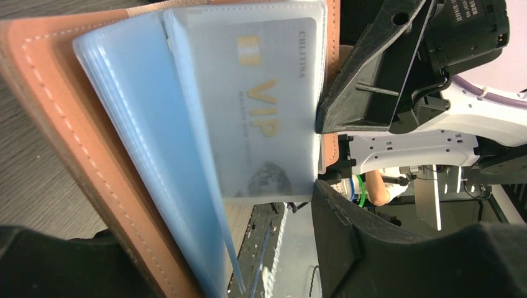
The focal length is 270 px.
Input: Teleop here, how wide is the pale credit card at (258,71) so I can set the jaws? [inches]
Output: About 1.8 inches across.
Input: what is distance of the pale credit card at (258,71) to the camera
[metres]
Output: Its depth is about 0.099 metres.
